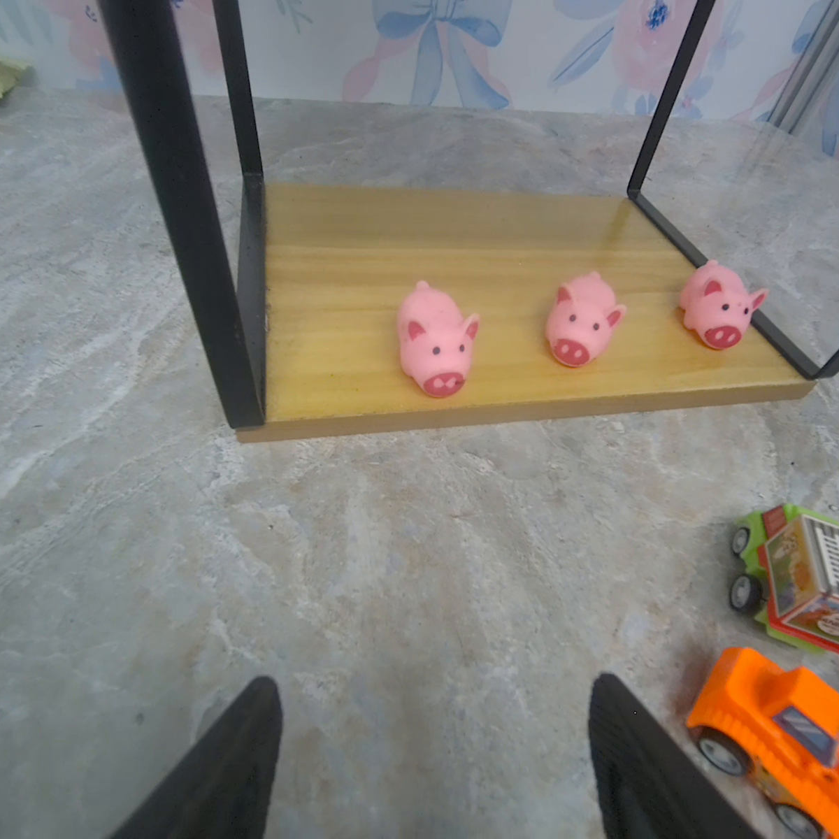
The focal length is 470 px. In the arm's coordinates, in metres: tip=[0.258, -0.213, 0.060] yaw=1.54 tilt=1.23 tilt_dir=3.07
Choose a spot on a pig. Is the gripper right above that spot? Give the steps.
Pig: pixel (434, 330)
Where the gripper would land: (409, 759)
Gap right in the image ≈ 0.003 m
Gap up in the image ≈ 0.131 m
Image right, in the arm's axes = (cos(yaw), sin(yaw)) = (cos(1.54), sin(1.54)) = (0.031, 1.000)
Image up, in the arm's axes = (-sin(yaw), cos(yaw)) = (-1.000, 0.031)
Move = gap right * image right + gap up * image up = 0.003 * (0.031, 1.000) + 0.131 * (-1.000, 0.031) = (-0.131, 0.007) m
Goal = tip + move = (0.258, -0.213) + (-0.131, 0.007) = (0.127, -0.206) m
Distance to move = sqrt((-0.131)^2 + 0.007^2) = 0.131 m
Lined up (within 0.02 m)? 0.131 >= 0.02, so no
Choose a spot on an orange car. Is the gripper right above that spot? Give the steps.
Orange car: pixel (765, 721)
Where the gripper would land: (409, 759)
Gap right in the image ≈ 0.095 m
Gap up in the image ≈ 0.005 m
Image right, in the arm's axes = (cos(yaw), sin(yaw)) = (cos(1.54), sin(1.54)) = (0.031, 1.000)
Image up, in the arm's axes = (-sin(yaw), cos(yaw)) = (-1.000, 0.031)
Move = gap right * image right + gap up * image up = 0.095 * (0.031, 1.000) + 0.005 * (-1.000, 0.031) = (-0.002, 0.095) m
Goal = tip + move = (0.258, -0.213) + (-0.002, 0.095) = (0.256, -0.118) m
Distance to move = sqrt((-0.002)^2 + 0.095^2) = 0.095 m
Lined up (within 0.02 m)? 0.095 >= 0.02, so no
